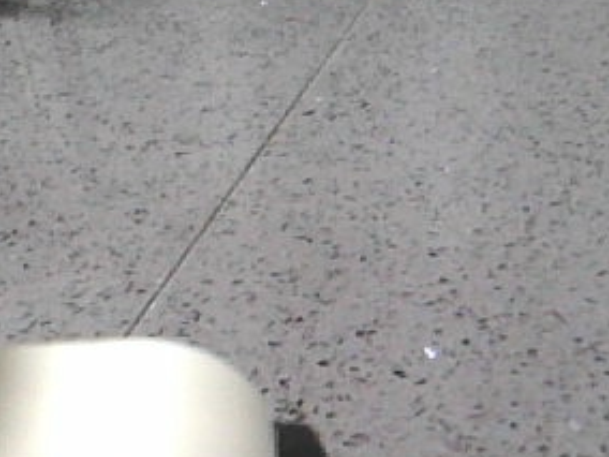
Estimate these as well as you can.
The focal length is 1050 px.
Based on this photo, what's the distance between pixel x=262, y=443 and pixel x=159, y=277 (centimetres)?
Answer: 15.5 centimetres.
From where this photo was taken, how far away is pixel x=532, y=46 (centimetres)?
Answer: 34.2 centimetres.
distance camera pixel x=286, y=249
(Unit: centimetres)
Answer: 25.3 centimetres.
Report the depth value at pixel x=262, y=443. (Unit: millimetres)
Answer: 93 millimetres.
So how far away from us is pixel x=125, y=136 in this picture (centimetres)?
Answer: 30.2 centimetres.
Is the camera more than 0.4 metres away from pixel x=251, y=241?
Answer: Nope.
